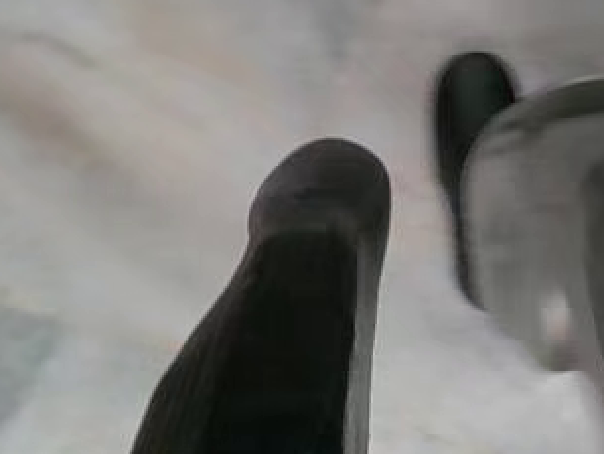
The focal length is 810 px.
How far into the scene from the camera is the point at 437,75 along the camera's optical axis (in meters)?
0.555

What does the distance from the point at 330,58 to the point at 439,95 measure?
81 millimetres

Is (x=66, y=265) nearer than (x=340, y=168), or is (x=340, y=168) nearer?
(x=340, y=168)

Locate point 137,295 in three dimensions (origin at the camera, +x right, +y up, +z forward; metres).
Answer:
(-0.117, -0.048, 0.617)

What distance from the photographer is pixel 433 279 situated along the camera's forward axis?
0.582m

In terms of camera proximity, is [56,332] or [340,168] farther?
[56,332]

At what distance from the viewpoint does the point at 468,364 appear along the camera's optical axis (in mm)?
590

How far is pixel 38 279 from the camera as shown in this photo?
2.049 ft

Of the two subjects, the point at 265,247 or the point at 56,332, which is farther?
the point at 56,332

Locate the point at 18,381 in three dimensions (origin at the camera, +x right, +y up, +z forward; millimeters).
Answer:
(-205, -112, 643)

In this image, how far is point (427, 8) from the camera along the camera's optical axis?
54.7 centimetres

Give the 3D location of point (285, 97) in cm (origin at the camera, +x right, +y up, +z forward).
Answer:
(-1.1, 9.2, 57.3)

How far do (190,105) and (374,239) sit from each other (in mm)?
512

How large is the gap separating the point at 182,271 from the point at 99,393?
0.112 m

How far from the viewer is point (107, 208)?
23.91 inches

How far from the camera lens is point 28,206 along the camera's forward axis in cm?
61.5

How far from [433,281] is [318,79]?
0.548 ft

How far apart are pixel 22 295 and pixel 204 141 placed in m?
0.176

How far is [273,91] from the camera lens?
1.883 ft

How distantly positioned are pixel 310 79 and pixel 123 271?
0.196 metres

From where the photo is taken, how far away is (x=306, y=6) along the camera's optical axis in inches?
21.99
